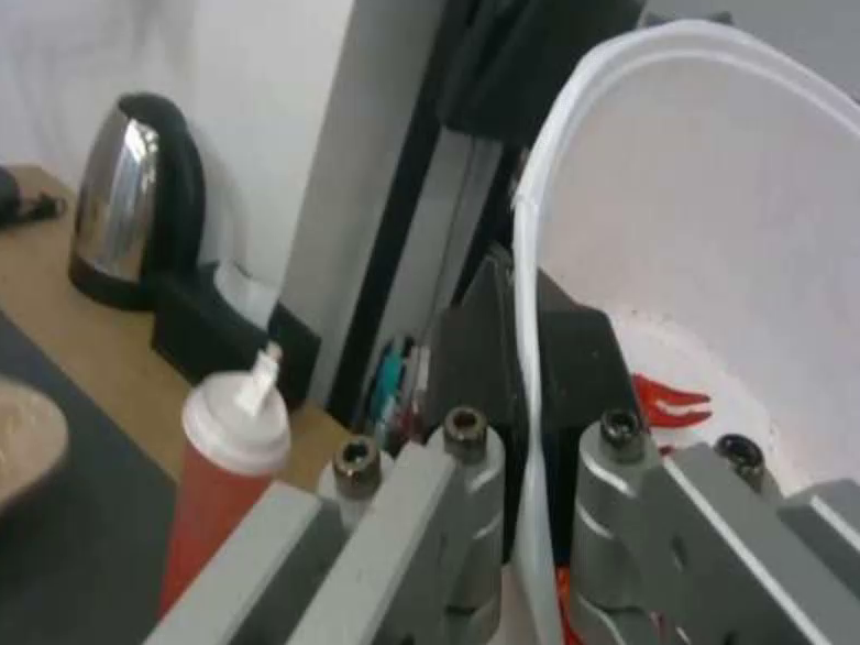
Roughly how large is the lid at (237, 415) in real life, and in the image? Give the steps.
Actual span ≈ 8.4 cm
Edges: (183, 424), (286, 408)
Span in the image = sqrt((286 - 183)^2 + (424 - 408)^2) = 104 px
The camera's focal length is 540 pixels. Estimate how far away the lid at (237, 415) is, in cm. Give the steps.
Depth = focal length * actual span / span in the image = 540 * 8.4 / 104 = 43.6 cm
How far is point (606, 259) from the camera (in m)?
0.195
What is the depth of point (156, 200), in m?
0.795
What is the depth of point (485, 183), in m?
1.349
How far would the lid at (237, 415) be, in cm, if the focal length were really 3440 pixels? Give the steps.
Depth = focal length * actual span / span in the image = 3440 * 8.4 / 104 = 277.8 cm
